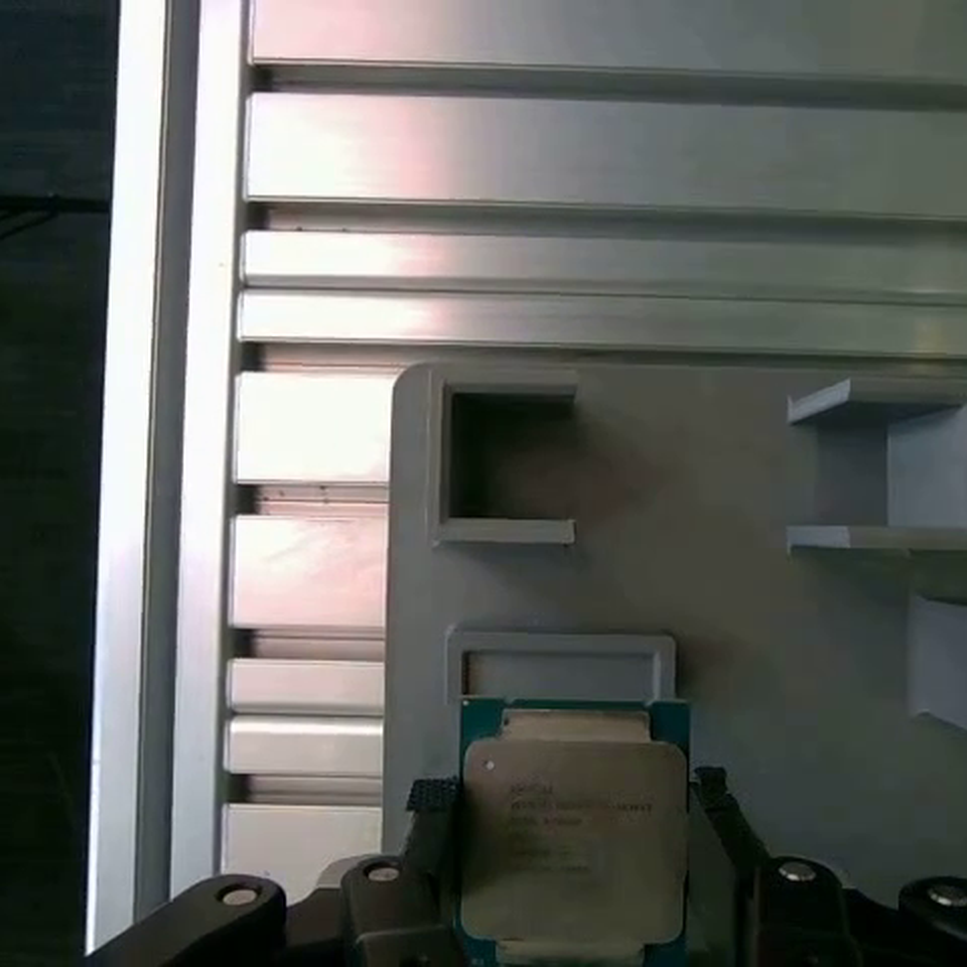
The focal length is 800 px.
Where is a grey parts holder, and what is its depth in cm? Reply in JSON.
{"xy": [901, 444], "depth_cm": 21.0}
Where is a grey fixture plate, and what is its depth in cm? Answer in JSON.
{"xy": [681, 474], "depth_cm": 21.7}
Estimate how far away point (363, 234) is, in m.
0.226
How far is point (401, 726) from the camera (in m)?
0.213
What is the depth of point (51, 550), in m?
1.076
